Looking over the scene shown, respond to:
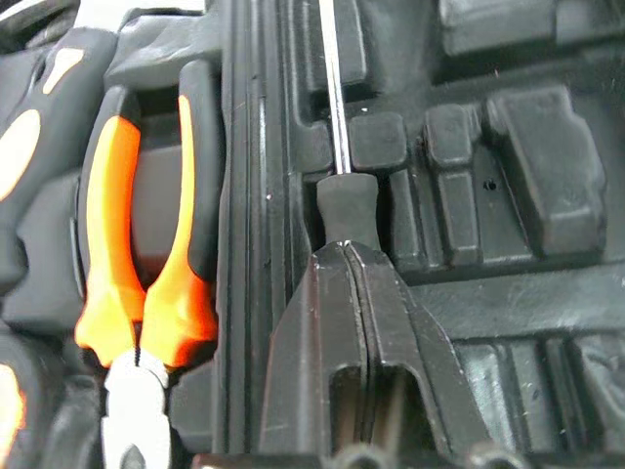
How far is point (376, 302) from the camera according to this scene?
6.8cm

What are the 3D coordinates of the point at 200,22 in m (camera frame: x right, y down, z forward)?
(-0.045, -0.085, 0.152)

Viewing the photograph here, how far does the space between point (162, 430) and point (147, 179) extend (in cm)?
8.3

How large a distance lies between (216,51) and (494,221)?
0.11 m

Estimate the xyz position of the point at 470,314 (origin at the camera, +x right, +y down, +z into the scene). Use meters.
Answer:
(0.044, 0.022, 0.107)

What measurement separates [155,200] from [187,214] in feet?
0.08

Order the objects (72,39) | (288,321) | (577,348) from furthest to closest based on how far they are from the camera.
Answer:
(72,39) → (577,348) → (288,321)

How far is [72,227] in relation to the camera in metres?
0.13

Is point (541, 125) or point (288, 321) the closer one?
point (288, 321)

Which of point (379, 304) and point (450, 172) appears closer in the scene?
point (379, 304)

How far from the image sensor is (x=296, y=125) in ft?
0.42

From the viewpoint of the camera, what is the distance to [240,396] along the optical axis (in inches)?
3.83

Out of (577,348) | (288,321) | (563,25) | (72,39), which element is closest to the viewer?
(288,321)

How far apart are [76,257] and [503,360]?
0.13m

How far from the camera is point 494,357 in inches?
3.98

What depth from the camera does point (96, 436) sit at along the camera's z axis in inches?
4.31

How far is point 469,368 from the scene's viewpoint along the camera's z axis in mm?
101

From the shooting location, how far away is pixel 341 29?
5.50 inches

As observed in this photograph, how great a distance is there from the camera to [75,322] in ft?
0.41

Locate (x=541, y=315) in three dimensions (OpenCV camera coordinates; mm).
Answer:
(62, 22, 104)

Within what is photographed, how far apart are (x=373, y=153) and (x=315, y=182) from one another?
0.02m

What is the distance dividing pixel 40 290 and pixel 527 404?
0.15m

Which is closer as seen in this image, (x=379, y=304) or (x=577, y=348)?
(x=379, y=304)
